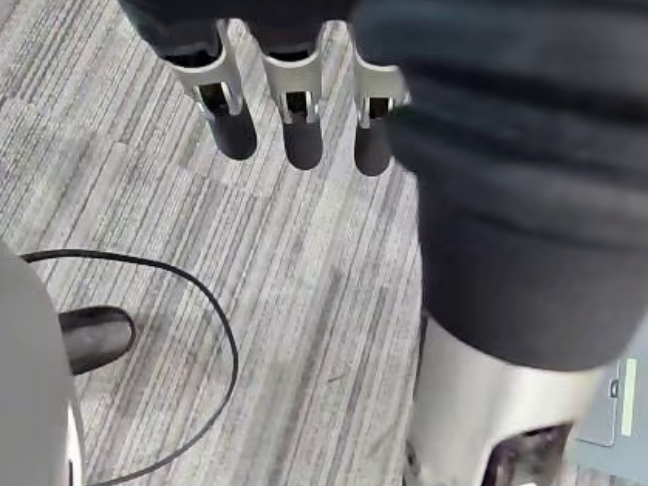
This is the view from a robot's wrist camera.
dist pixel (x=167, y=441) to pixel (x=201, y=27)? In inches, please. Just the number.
21.6
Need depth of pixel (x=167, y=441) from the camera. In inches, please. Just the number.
21.8
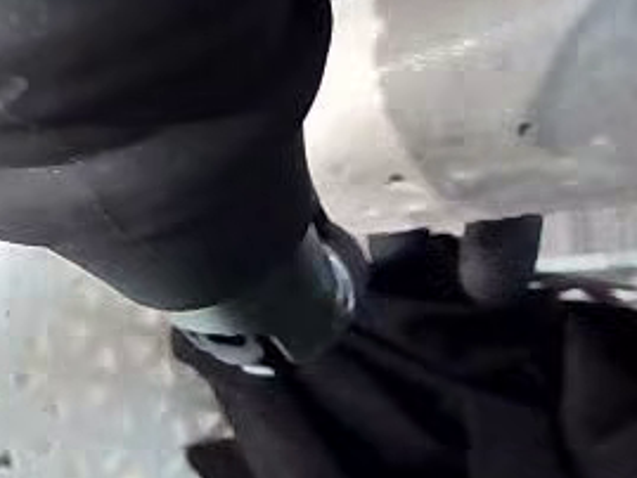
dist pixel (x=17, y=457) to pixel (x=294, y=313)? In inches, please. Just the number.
4.2
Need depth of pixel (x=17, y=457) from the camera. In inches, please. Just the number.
6.3
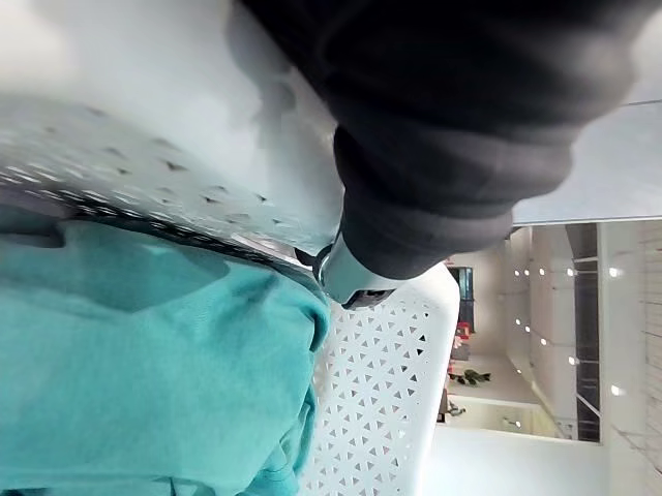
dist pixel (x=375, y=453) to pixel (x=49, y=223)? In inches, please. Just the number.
8.7
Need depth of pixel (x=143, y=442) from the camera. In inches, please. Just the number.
4.3
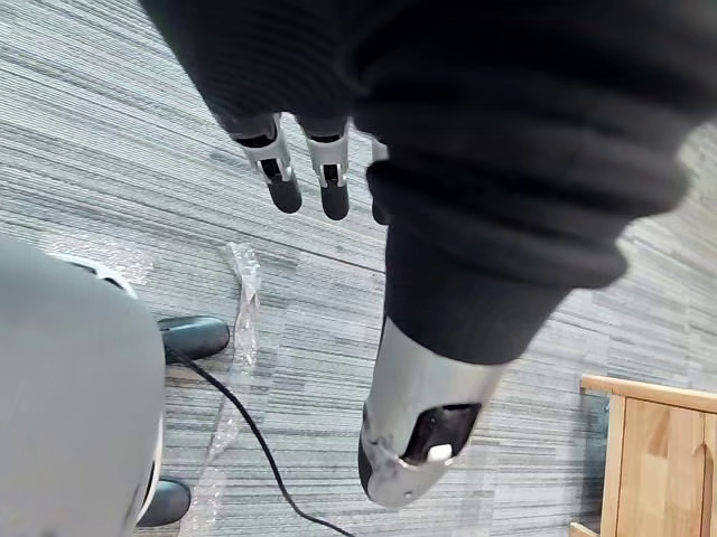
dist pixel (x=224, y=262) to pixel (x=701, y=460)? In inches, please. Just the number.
39.8
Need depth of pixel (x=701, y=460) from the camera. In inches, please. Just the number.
26.5
